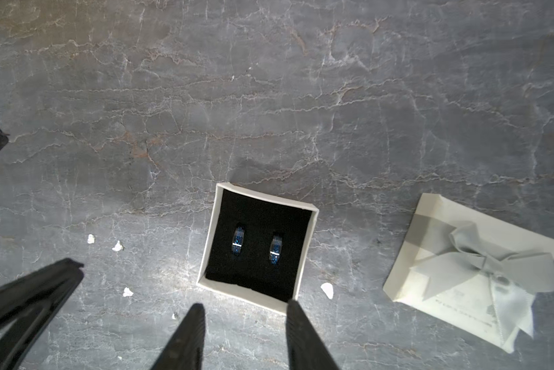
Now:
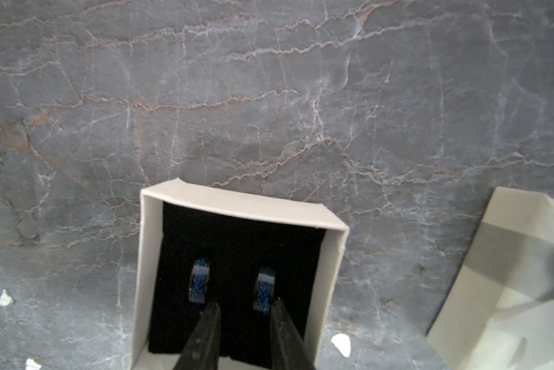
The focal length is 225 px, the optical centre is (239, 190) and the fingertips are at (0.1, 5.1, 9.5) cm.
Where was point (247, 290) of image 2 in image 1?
[265, 247]
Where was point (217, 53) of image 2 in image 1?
[259, 109]
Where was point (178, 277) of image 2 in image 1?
[227, 236]
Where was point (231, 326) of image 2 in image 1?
[255, 268]
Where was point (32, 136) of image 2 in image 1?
[150, 149]
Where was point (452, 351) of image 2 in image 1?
[393, 290]
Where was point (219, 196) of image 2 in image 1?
[255, 189]
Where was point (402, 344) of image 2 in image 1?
[367, 292]
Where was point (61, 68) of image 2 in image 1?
[171, 113]
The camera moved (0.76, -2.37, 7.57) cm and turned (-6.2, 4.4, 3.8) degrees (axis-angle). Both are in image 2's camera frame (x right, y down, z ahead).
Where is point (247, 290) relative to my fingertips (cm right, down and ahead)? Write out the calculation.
Same point in image 1: (265, 247)
Lens distortion: small
Corrected for the turn = (265, 247) rotated by (6.2, -4.4, -3.8) degrees = (250, 220)
Parallax in y = 220 - 290 = -70 px
Pixels from centre = 220 - 190 = 30 px
Depth = (focal length * move down - pixels from centre * move ahead) / parallax = (225 * (-2.37) - 30 * 7.57) / (-70) = (-533.25 - 227.1) / (-70) = -760.35 / (-70) = 10.9 cm
Right of the camera: about 0.4 cm
Down from the camera: about 4.5 cm
From the fingertips = (right, down, depth) - fingertips = (0.4, 4.5, 10.9) - (0.1, 5.1, 9.5) = (0.3, -0.6, 1.4) cm
If I closed now, would that point be between the fingertips? maybe
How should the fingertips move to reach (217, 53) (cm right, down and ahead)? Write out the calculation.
Same point in image 1: (259, 109)
Lens distortion: small
Corrected for the turn = (259, 109) rotated by (6.2, -4.4, -3.8) degrees = (236, 80)
Parallax in y = 80 - 53 = 27 px
Pixels from centre = 80 - 190 = -110 px
Depth = (focal length * move down - pixels from centre * move ahead) / parallax = (225 * (-2.37) - (-110) * 7.57) / 27 = (-533.25 - (-832.7)) / 27 = 299.45 / 27 = 11.1 cm
Right of the camera: about -1.1 cm
Down from the camera: about -6.3 cm
From the fingertips = (right, down, depth) - fingertips = (-1.1, -6.3, 11.1) - (0.1, 5.1, 9.5) = (-1.2, -11.4, 1.6) cm
If I closed now, would that point be between the fingertips? no
